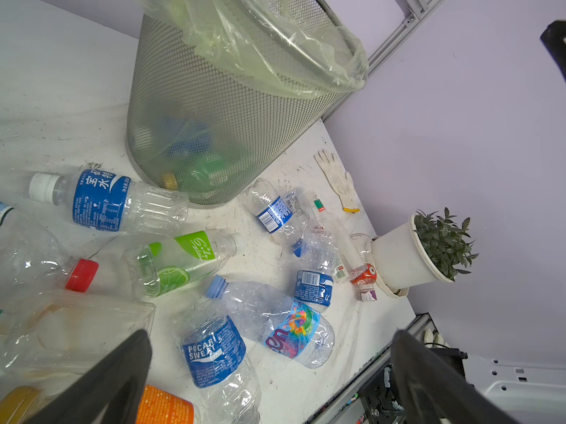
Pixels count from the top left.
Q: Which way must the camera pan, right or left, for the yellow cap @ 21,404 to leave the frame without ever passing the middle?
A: right
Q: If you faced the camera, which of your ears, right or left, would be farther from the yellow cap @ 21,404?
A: left
